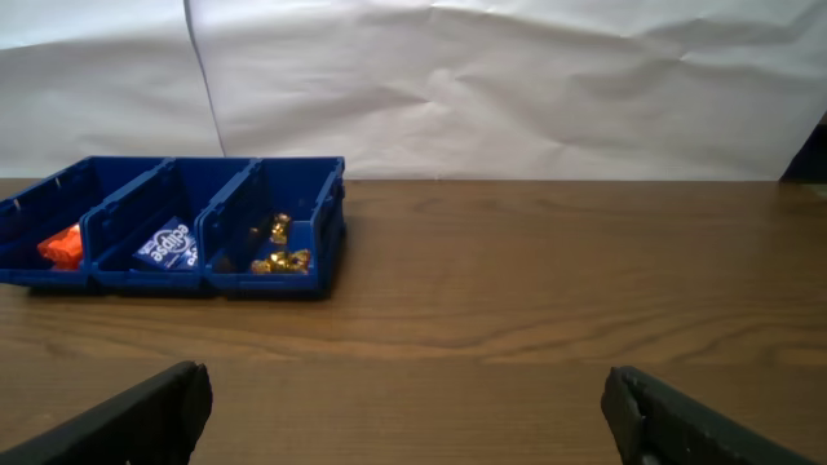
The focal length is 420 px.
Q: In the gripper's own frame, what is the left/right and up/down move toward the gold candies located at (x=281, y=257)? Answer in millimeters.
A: left 133 mm, then down 142 mm
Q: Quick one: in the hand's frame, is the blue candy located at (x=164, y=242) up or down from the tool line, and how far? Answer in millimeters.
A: down 127 mm
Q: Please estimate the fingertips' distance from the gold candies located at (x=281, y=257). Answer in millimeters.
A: 342 mm
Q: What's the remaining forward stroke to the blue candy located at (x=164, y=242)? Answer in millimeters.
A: 284 mm
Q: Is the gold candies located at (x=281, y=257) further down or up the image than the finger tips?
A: up
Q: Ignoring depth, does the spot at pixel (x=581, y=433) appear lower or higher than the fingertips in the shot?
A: lower
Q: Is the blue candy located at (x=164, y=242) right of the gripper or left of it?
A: left
